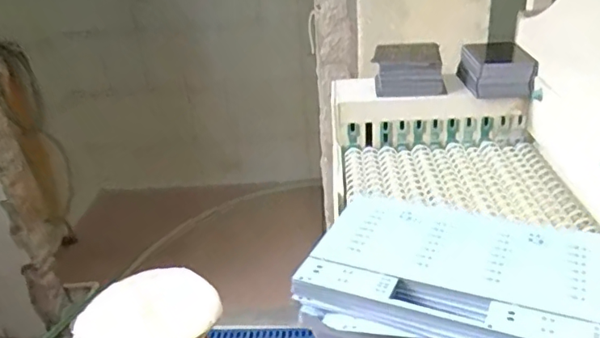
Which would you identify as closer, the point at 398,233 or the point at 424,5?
the point at 398,233

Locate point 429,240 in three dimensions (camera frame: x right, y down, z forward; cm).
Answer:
(7.9, 4.4, 32.7)

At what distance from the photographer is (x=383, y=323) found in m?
0.285

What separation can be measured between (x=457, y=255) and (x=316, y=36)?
124.7 cm

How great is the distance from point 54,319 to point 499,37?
80.01 inches

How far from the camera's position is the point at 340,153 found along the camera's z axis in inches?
45.88

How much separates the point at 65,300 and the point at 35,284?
0.204m

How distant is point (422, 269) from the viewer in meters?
0.304

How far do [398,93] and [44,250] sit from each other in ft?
5.494

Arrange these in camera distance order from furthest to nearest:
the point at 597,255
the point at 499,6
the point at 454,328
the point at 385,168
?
the point at 499,6, the point at 385,168, the point at 597,255, the point at 454,328

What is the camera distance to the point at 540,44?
1.028m

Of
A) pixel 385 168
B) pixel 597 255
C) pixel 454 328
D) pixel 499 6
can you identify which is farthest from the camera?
pixel 499 6

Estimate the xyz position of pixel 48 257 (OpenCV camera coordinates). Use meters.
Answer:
(-1.019, 0.359, 2.168)

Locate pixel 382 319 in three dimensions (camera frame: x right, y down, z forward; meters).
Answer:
(0.044, 0.081, 0.285)

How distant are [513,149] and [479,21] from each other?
1.512 ft

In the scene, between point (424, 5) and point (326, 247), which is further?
point (424, 5)

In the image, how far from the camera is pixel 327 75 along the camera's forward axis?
5.027ft

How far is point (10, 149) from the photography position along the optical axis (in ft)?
6.475

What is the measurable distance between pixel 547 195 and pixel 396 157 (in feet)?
0.982

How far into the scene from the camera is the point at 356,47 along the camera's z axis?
4.785 ft

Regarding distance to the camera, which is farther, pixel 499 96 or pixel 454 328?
pixel 499 96

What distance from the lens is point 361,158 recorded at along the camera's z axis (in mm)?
1140

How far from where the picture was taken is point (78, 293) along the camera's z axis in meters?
2.382
